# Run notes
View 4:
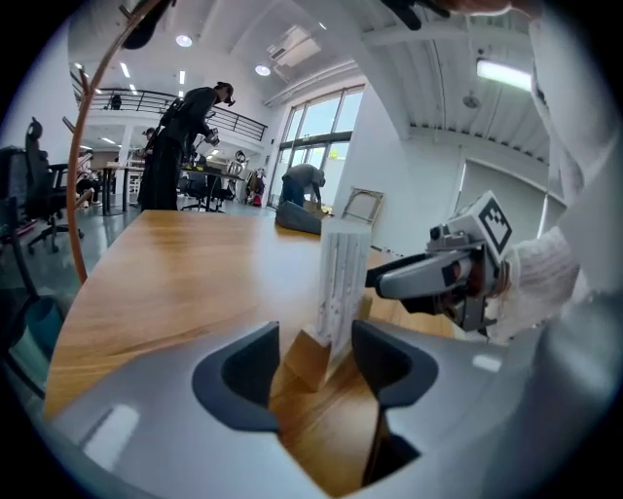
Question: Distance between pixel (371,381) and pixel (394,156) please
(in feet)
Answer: 10.8

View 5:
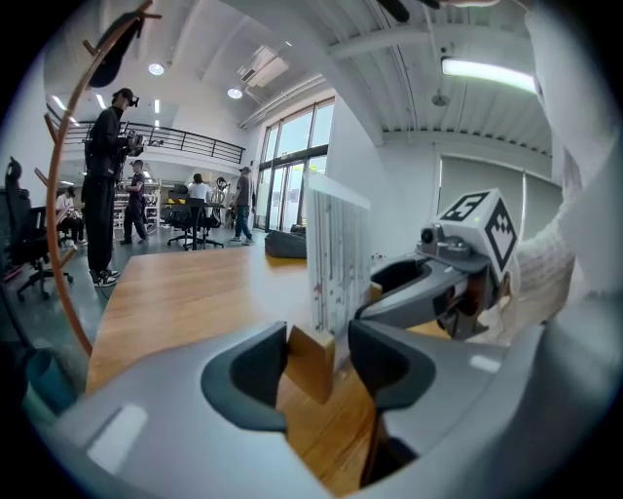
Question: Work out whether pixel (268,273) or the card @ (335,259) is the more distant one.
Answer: pixel (268,273)

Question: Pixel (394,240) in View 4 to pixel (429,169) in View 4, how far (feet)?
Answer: 4.7

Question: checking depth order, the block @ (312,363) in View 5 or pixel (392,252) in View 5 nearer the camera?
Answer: block @ (312,363) in View 5

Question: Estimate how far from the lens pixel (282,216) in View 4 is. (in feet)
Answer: 2.4

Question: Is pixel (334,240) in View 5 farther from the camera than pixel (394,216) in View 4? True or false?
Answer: false

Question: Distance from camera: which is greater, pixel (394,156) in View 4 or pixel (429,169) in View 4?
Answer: pixel (394,156) in View 4

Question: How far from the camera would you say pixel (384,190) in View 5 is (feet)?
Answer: 8.2

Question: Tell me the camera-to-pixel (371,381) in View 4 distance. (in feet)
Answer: 0.2

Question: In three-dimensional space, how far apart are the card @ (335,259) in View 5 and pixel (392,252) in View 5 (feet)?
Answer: 9.3

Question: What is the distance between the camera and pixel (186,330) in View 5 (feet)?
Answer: 0.6

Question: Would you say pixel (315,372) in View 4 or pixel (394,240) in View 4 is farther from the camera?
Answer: pixel (394,240) in View 4

